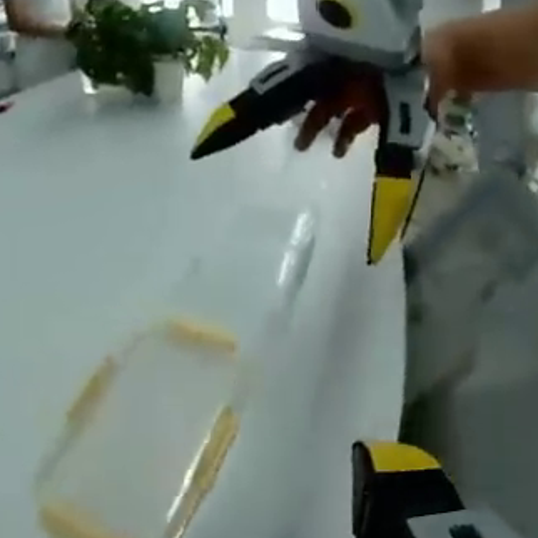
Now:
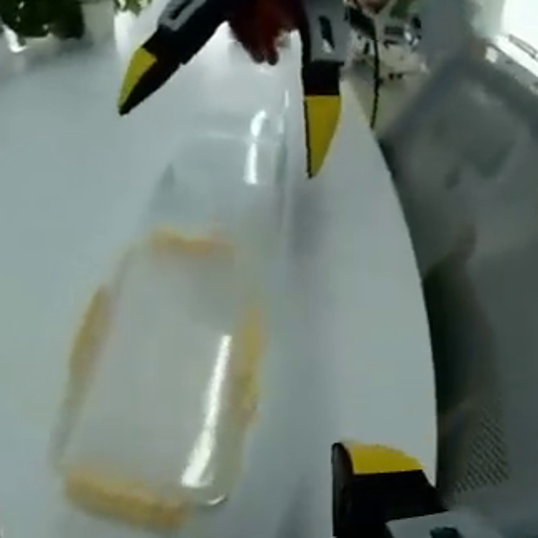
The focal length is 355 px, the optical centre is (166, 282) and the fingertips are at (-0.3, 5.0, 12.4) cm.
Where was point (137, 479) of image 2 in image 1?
[101, 521]
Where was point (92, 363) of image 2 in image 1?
[88, 420]
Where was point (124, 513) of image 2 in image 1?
out of view
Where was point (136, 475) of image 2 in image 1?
[101, 518]
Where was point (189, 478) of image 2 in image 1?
[148, 529]
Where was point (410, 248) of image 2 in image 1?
[402, 369]
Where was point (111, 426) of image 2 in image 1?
[91, 475]
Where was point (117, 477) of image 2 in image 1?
[86, 517]
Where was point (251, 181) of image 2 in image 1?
[276, 281]
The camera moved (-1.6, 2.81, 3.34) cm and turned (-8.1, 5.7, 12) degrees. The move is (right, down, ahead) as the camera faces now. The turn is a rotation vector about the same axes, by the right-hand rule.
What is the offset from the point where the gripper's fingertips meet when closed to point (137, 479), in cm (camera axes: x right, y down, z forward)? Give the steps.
Match in image 1: (101, 521)
Lens distortion: large, but it mostly cancels out here
Without the rotation = (101, 521) rotated by (8.1, -5.7, -12) degrees = (114, 468)
Shift in x = 114 - 137 = -23 px
Pixels from centre = 114 - 166 = -52 px
Depth = (focal length · move right - pixels from centre · move ahead) / shift = (355 · (-1.6) - (-52) · 3.34) / (-23) = (-568 - (-173.68)) / (-23) = -394.32 / (-23) = 17.1 cm
Right of the camera ≈ -1.6 cm
Down from the camera ≈ 10.7 cm
From the fingertips = (right, down, depth) - fingertips = (-1.6, 10.7, 17.1) - (-0.3, 5.0, 12.4) = (-1.3, 5.7, 4.7) cm
Between the fingers? no
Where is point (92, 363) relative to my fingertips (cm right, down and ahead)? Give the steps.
Match in image 1: (88, 420)
Lens distortion: too large to triangulate
Depth ≈ 22.3 cm
Right of the camera ≈ -4.8 cm
Down from the camera ≈ 5.2 cm
From the fingertips = (right, down, depth) - fingertips = (-4.8, 5.2, 22.3) - (-0.3, 5.0, 12.4) = (-4.5, 0.2, 9.9) cm
Between the fingers? no
